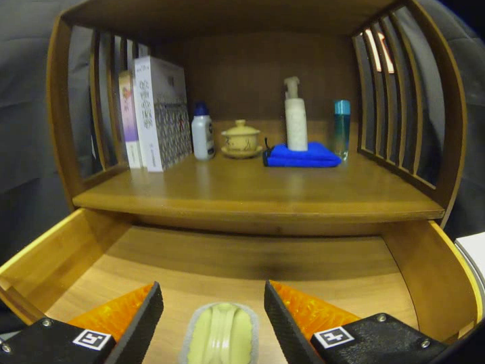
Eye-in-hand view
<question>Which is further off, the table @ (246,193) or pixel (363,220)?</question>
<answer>The table @ (246,193)</answer>
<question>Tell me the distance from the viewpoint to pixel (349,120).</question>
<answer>425 millimetres</answer>
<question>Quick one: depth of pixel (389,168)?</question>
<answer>369 millimetres</answer>
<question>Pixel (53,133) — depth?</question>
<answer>225 millimetres</answer>
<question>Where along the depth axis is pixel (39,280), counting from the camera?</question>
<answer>164 millimetres</answer>
